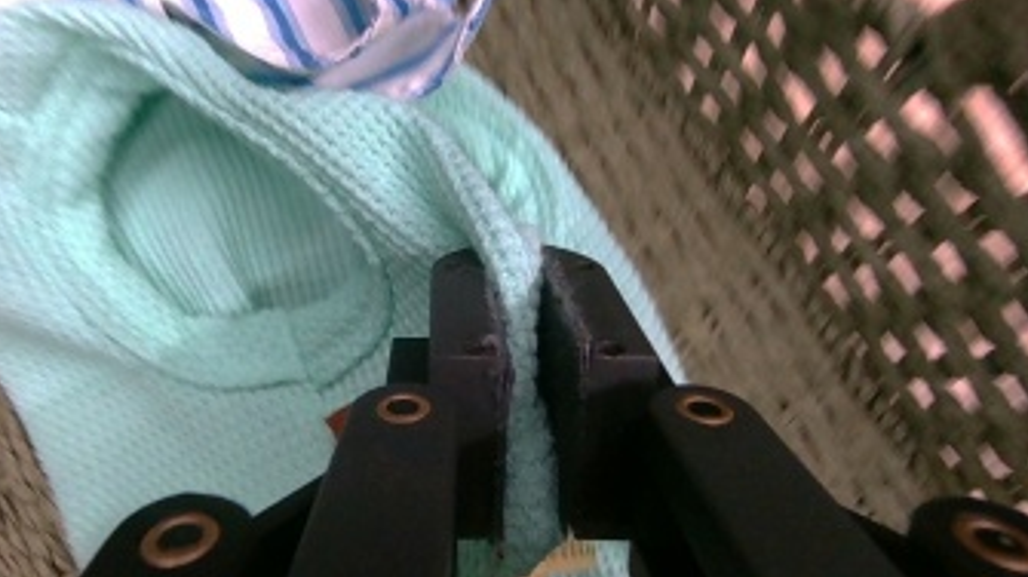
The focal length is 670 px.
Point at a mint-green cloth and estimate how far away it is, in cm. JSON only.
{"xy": [176, 225], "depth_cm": 12.8}
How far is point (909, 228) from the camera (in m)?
0.13
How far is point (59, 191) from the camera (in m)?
0.12
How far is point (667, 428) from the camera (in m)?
0.07
